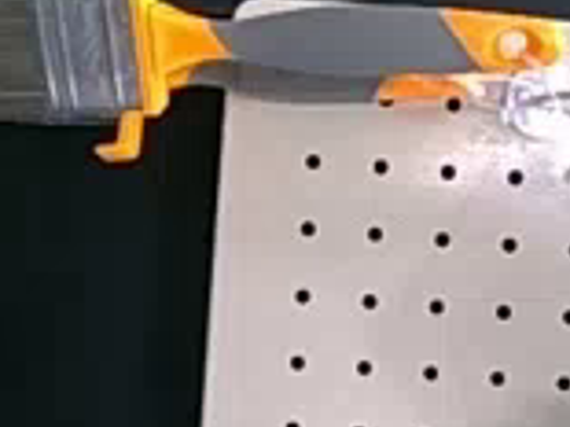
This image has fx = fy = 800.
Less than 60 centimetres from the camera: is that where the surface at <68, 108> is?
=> Yes
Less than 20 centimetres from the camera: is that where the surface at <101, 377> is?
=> No
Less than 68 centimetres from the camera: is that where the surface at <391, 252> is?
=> Yes
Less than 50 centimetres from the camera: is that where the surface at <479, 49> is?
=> Yes
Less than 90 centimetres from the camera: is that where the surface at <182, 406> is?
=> Yes
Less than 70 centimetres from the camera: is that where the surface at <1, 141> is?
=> Yes
